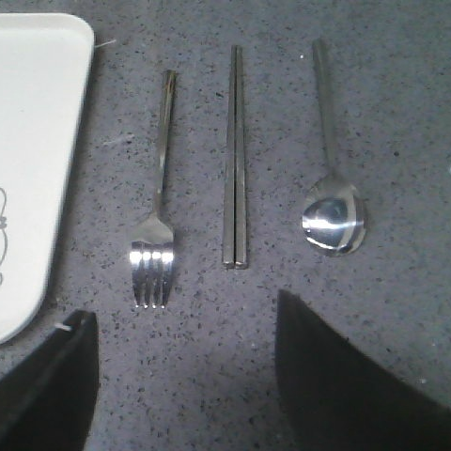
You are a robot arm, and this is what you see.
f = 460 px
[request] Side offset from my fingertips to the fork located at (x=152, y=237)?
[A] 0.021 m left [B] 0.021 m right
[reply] [A]
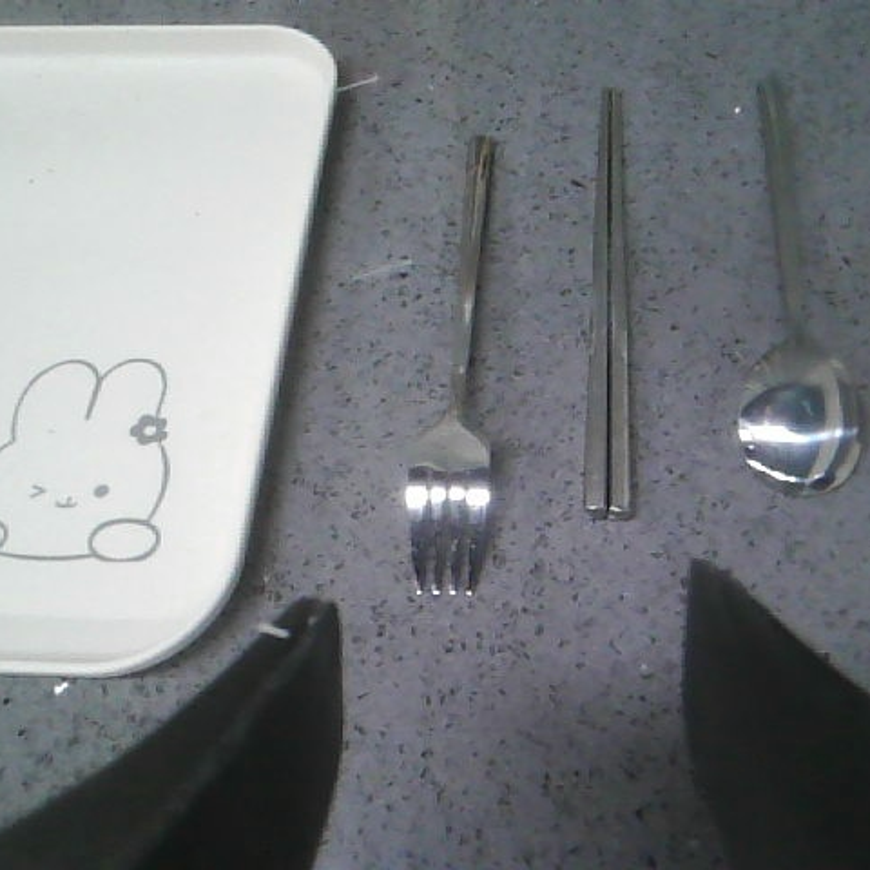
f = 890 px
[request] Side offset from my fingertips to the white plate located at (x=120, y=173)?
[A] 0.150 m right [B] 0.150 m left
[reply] [B]
